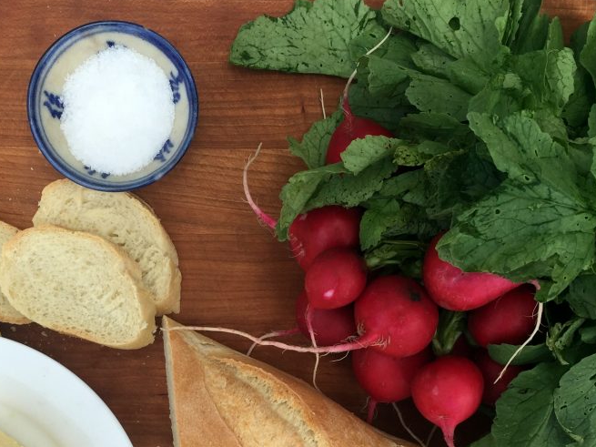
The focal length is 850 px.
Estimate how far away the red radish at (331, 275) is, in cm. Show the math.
Edge pixels: (304, 278), (367, 278)
True span ≈ 3.0 cm
Span in the image = 367 - 304 = 63 px
Distance = focal length · true span / span in the image = 850 · 3.0 / 63 = 40.5 cm
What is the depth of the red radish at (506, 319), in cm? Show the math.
Edge pixels: (470, 337), (537, 301)
True span ≈ 3.6 cm
Span in the image = √((537 - 470)² + (337 - 301)²) = 76 px
Distance = focal length · true span / span in the image = 850 · 3.6 / 76 = 40.3 cm
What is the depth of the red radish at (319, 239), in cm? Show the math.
Edge pixels: (290, 246), (360, 218)
True span ≈ 3.7 cm
Span in the image = √((360 - 290)² + (246 - 218)²) = 75 px
Distance = focal length · true span / span in the image = 850 · 3.7 / 75 = 41.9 cm
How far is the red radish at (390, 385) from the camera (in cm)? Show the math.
Edge pixels: (351, 357), (429, 357)
True span ≈ 4.0 cm
Span in the image = 429 - 351 = 78 px
Distance = focal length · true span / span in the image = 850 · 4.0 / 78 = 43.6 cm
